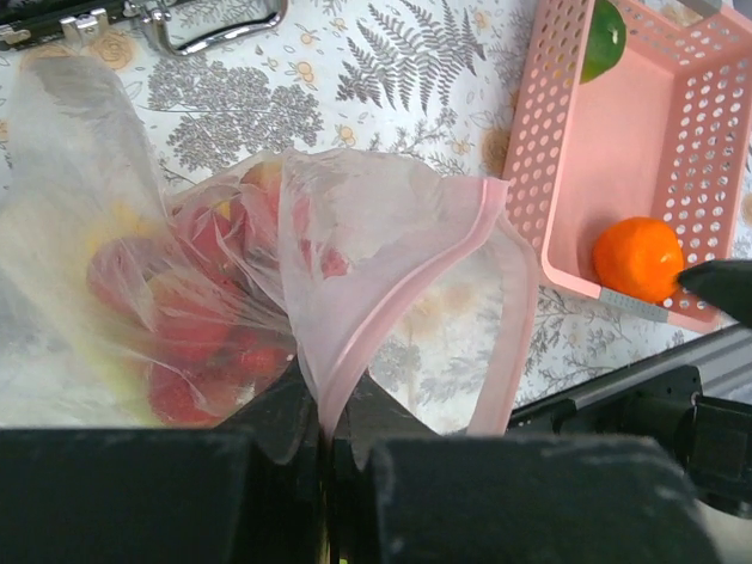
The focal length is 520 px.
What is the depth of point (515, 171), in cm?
45.2
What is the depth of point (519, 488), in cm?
3.2
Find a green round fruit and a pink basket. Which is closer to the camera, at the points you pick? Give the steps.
Green round fruit: at (606, 37), depth ≈ 44.4 cm
Pink basket: at (627, 140), depth ≈ 52.4 cm
Comparison: 44.4 < 52.4
Closer to the camera: green round fruit
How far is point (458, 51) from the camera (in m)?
0.46
